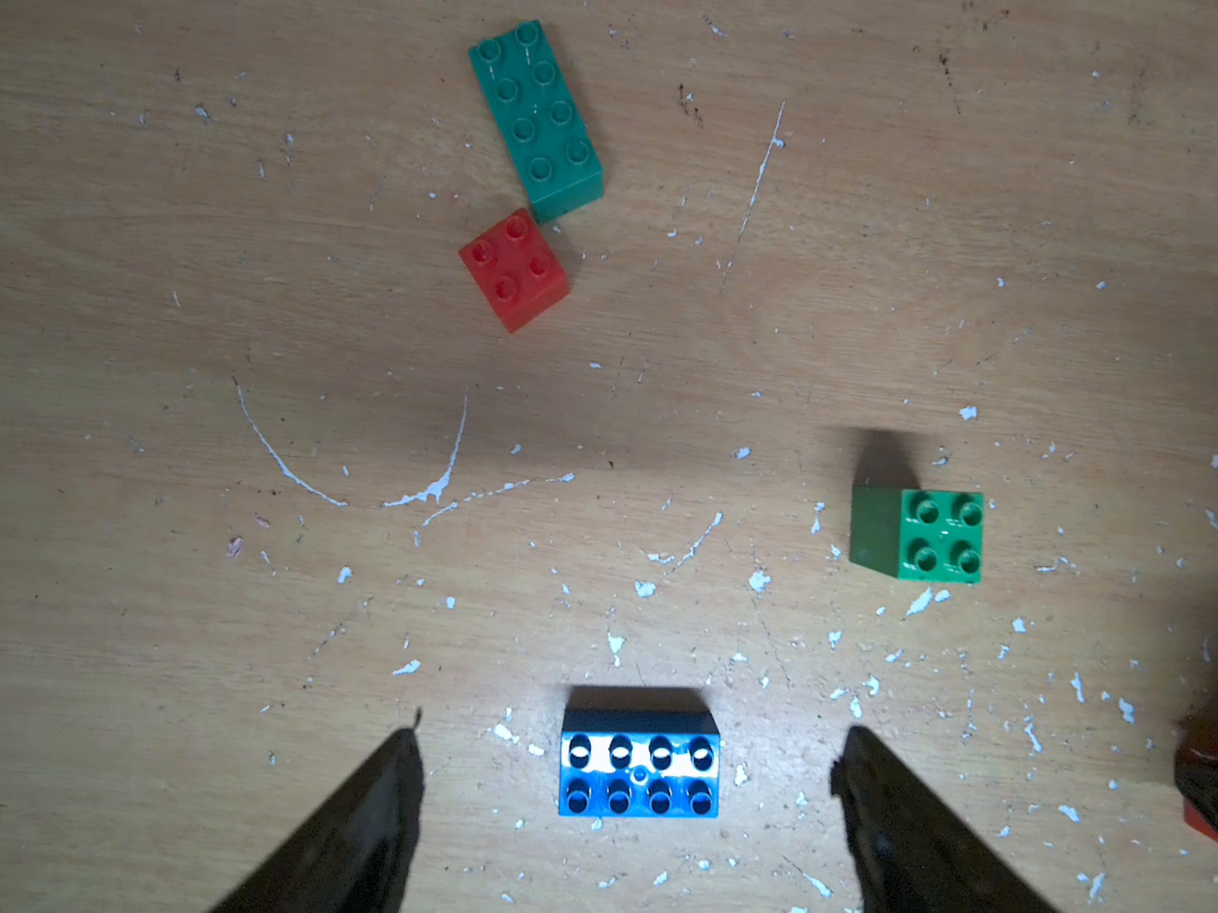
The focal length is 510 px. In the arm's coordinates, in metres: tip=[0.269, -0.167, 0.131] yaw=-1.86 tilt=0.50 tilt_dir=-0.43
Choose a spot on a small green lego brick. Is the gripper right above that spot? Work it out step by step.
Small green lego brick: at (533, 106)
Going straight down, the gripper lands at: (592, 592)
Gap right in the image ≈ -0.023 m
Gap up in the image ≈ 0.187 m
Image right, in the arm's axes = (cos(yaw), sin(yaw)) = (cos(-1.86), sin(-1.86)) = (-0.285, -0.958)
Image up, in the arm's axes = (-sin(yaw), cos(yaw)) = (0.958, -0.285)
Move = gap right × image right + gap up × image up = -0.023 × (-0.285, -0.958) + 0.187 × (0.958, -0.285) = (0.186, -0.031) m
Target = tip + move = (0.269, -0.167) + (0.186, -0.031) = (0.455, -0.198) m
Distance to move = √(0.186² + (-0.031)²) = 0.189 m
Lined up (within 0.02 m)? 0.189 ≥ 0.02, so no
